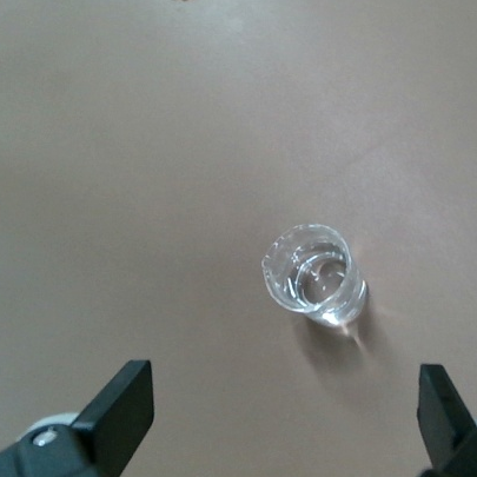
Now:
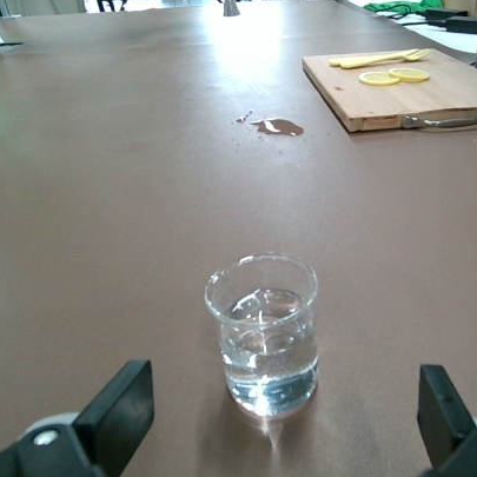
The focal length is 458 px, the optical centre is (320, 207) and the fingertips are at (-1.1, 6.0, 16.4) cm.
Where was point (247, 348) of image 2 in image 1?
[313, 305]
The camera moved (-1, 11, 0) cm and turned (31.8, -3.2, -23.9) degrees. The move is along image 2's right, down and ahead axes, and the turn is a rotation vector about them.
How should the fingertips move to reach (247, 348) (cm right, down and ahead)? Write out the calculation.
Match in image 1: (313, 305)
Lens distortion: small
Without the rotation = (313, 305) rotated by (-31.8, 3.2, 23.9) degrees = (222, 625)
Disparity in y = 625 - 348 = 277 px
Pixels from centre = 625 - 207 = 418 px
Depth = (focal length × move down - pixels from centre × move ahead) / disparity = (458 × 11 - 418 × 0) / 277 = (5038 - 0) / 277 = 5038 / 277 = 18.2 cm
Right of the camera = (x - centre x) × depth / focal length = (247 - 320) × 18.2 / 458 = -2.9 cm
Down from the camera = (y - centre y) × depth / focal length = (348 - 207) × 18.2 / 458 = 5.6 cm
From the fingertips = (right, down, depth) - fingertips = (-2.9, 5.6, 18.2) - (-1.1, 6.0, 16.4) = (-1.8, -0.4, 1.8) cm
Between the fingers? no
